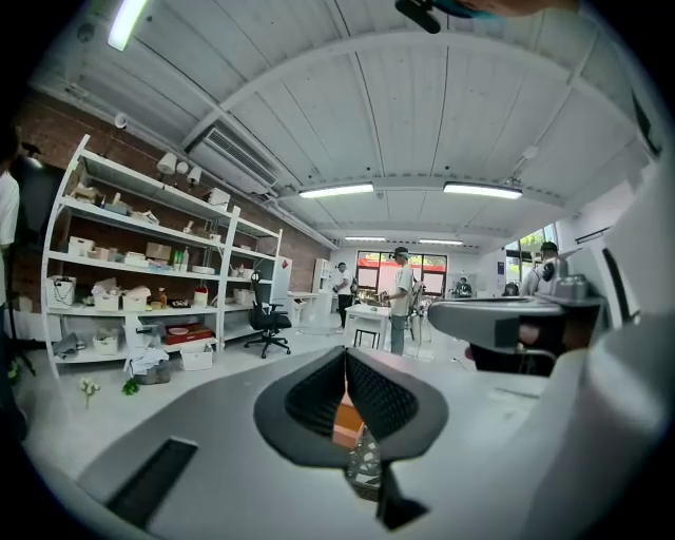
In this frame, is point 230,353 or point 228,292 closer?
point 230,353

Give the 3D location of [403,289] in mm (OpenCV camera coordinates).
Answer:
(799, 279, 1910)

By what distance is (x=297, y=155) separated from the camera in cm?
205.2

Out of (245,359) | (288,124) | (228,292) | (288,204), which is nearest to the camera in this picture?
(288,124)

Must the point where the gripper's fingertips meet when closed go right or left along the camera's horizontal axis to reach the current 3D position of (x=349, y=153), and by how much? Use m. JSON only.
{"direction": "right", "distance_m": 0.128}

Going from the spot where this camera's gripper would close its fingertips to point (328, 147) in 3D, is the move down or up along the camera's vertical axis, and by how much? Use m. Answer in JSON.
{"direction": "up", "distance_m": 1.699}

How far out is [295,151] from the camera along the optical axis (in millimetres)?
1974

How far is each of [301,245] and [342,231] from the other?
51.12 inches

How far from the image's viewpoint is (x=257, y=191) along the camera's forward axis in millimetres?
2525

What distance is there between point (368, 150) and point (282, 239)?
2.866m

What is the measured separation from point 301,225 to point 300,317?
97.45 inches

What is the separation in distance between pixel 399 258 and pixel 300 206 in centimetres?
278.9

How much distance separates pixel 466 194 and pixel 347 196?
2.278 metres

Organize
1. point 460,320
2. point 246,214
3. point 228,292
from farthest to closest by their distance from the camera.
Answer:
1. point 246,214
2. point 228,292
3. point 460,320

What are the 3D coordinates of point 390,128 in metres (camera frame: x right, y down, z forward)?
(0.586, -1.608, 1.437)

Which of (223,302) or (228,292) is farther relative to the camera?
(228,292)

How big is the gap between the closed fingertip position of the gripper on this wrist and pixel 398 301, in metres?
2.044

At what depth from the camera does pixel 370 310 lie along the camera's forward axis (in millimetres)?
2290

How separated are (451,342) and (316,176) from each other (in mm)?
4392

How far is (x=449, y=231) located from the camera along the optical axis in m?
3.481

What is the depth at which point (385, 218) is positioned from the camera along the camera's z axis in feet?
12.720

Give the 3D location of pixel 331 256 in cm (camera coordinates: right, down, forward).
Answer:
(-32.3, -42.2, 625.7)

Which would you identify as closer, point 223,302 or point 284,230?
point 223,302

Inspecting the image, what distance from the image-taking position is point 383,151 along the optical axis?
1818mm

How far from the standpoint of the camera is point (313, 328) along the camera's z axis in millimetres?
3595

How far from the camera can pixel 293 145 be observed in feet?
6.052

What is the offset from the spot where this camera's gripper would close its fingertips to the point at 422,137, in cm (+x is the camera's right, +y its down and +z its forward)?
(97.7, -160.7, 134.7)
